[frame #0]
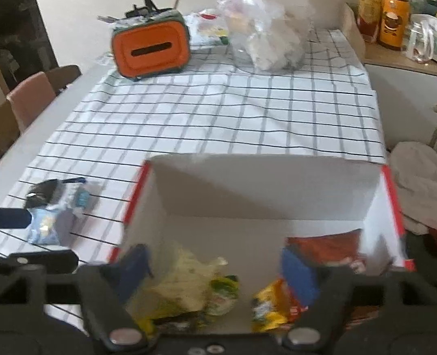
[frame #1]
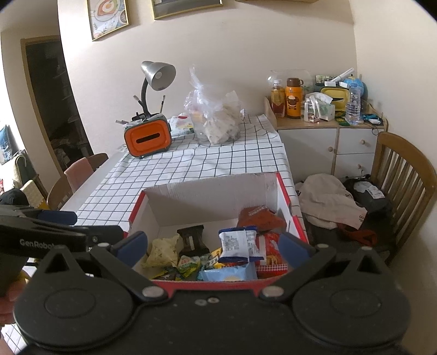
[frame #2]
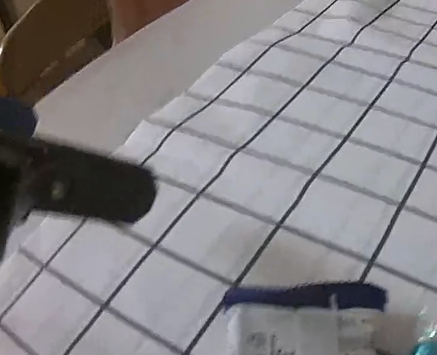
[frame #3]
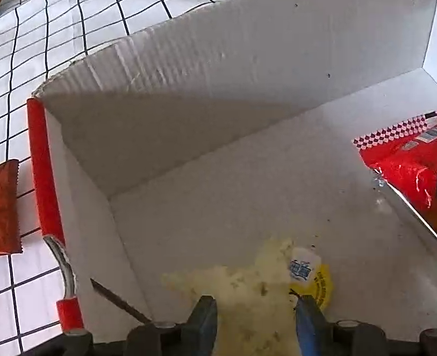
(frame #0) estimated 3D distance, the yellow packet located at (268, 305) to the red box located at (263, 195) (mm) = 140
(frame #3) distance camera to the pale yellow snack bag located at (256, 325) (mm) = 166
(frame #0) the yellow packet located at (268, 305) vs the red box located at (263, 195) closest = yellow packet
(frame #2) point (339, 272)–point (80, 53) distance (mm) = 495
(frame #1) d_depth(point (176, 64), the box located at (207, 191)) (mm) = 567
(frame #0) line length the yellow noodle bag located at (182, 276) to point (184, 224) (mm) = 113
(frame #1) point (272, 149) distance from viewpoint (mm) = 693
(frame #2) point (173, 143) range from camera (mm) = 279
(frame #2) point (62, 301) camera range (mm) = 207
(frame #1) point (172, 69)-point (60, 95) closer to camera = point (172, 69)
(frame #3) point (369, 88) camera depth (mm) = 295
